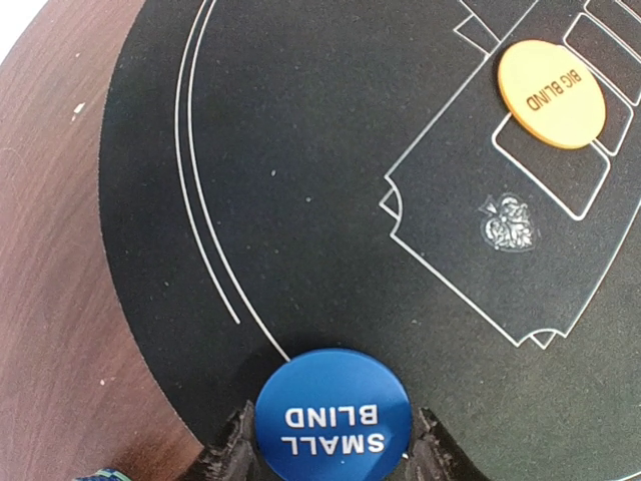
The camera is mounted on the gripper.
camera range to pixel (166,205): 12 centimeters.
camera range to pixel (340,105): 12 centimeters.
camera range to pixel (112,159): 13 centimeters.
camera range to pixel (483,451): 10 centimeters.
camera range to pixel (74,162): 13 centimeters.
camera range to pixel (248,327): 11 centimeters.
